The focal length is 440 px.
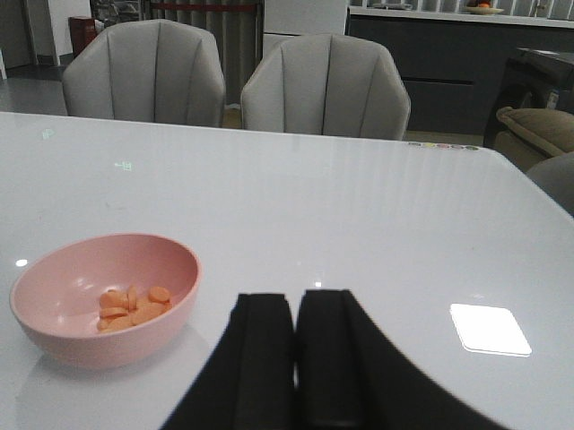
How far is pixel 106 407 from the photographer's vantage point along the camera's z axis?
11.88 inches

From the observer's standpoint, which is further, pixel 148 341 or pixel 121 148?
pixel 121 148

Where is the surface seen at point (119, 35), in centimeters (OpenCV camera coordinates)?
(-49.8, -51.2, 134.5)

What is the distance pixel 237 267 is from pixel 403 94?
2.951 ft

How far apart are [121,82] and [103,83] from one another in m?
0.052

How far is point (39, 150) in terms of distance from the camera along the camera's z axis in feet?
2.441

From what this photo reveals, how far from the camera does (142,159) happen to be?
0.735 m

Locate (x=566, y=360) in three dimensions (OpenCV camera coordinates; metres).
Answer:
(0.234, 0.129, 0.369)

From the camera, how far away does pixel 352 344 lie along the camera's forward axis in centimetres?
9.4

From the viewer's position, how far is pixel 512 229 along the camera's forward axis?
579mm

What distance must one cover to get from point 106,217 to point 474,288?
429 millimetres

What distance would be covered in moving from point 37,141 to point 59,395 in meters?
0.605

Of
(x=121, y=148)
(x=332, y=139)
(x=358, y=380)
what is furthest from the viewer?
(x=332, y=139)

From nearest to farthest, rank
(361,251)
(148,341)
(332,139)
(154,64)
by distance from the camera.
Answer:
(148,341), (361,251), (332,139), (154,64)

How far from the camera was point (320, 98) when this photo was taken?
1325mm

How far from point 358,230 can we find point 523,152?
3.738ft

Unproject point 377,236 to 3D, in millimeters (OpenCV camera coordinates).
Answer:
(113, 39, 540)

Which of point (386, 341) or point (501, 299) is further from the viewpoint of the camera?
point (501, 299)

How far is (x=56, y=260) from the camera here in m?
0.360

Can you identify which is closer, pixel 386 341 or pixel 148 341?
pixel 386 341

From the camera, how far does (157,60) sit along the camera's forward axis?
4.532ft

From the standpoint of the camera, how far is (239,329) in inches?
3.91

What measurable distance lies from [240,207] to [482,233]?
1.031ft
